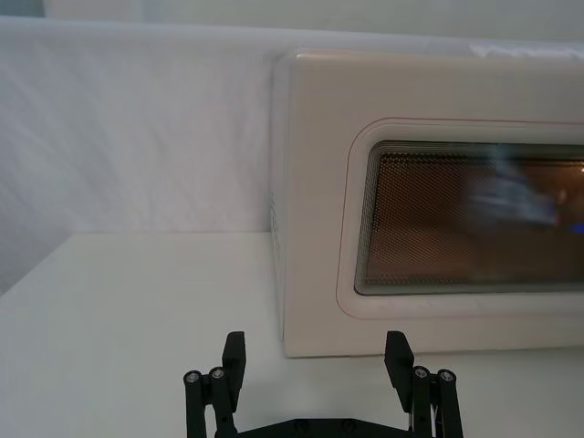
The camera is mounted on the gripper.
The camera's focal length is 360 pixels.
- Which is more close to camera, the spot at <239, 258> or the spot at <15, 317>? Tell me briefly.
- Looks like the spot at <15, 317>.
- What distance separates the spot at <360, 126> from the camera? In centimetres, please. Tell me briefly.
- Approximately 22.9 centimeters.
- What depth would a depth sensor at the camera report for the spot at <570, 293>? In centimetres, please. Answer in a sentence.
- It's about 31.4 centimeters away.
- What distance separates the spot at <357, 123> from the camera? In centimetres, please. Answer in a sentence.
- I'd say 22.8 centimeters.
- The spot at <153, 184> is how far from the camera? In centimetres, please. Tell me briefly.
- Estimated at 52.8 centimeters.
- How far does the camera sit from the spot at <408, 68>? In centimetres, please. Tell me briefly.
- Maybe 22.0 centimeters.
